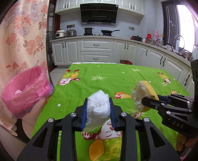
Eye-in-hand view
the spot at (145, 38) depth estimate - 111.2 cm.
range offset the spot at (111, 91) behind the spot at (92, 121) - 17.4 cm.
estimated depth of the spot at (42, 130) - 4.6 cm.
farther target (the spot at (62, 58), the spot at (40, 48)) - The spot at (62, 58).
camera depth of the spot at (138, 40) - 147.6 cm.
